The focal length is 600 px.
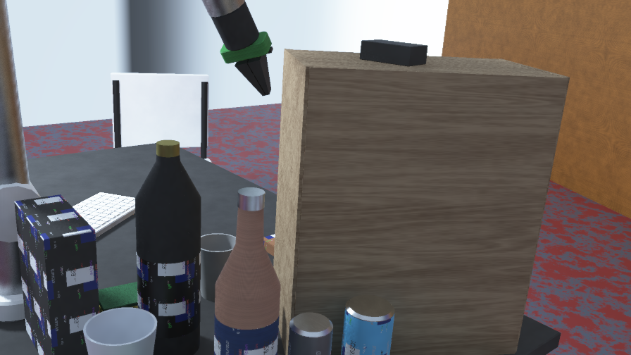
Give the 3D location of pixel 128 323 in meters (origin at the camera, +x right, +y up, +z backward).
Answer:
(-0.248, -0.194, -0.798)

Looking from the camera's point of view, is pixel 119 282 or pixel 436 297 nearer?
pixel 436 297

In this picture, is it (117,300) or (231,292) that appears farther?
(117,300)

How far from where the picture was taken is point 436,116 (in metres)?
0.783

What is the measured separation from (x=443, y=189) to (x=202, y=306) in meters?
0.453

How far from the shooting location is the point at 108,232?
1.261m

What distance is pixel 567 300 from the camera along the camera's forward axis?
2.691 metres

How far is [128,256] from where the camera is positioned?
1165mm

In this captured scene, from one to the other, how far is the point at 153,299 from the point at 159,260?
0.201 feet

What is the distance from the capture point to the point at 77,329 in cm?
78.9

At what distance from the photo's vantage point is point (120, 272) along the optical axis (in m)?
1.097

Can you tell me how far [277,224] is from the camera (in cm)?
97.2

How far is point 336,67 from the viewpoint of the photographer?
29.47 inches

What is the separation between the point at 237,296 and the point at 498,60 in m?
0.570

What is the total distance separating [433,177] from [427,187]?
15mm

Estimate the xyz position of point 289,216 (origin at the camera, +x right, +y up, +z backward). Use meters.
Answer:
(-0.038, -0.056, -0.858)

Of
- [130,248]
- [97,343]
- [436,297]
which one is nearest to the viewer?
[97,343]
